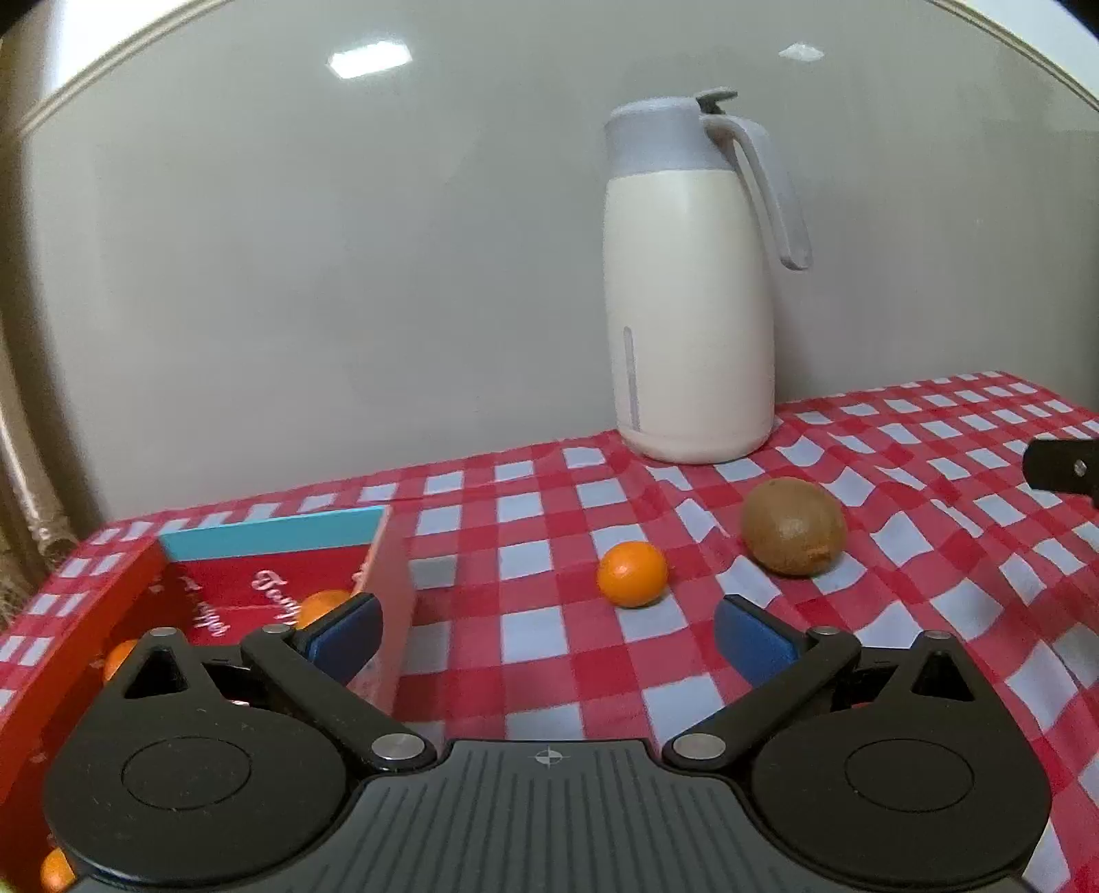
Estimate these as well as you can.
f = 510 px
> Planning a pinch grasp on the orange seen at (631,578): how wide is it?
(1) 3cm
(2) 1cm
(3) 7cm
(4) 15cm
1
> The cream thermos jug or the brown kiwi, farther from camera?
(1) the cream thermos jug
(2) the brown kiwi
1
> what is distance of the orange seen at (631,578) to the camera
(1) 33cm
(2) 23cm
2
> i need the depth for the red fruit box
(1) 7cm
(2) 13cm
(3) 25cm
3
